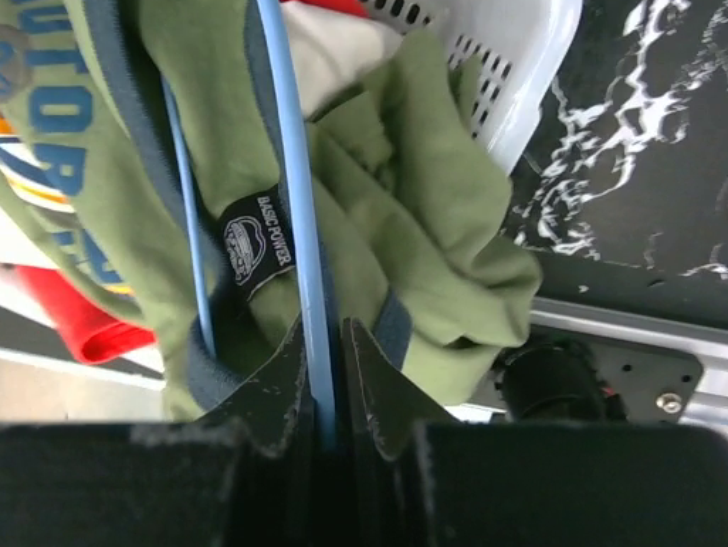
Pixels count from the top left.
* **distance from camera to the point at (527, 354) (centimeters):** 37.9
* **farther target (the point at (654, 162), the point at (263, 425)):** point at (654, 162)
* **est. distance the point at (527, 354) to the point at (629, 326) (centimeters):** 7.2
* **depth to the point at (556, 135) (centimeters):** 33.0
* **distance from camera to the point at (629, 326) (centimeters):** 38.1
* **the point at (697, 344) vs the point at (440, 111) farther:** point at (697, 344)
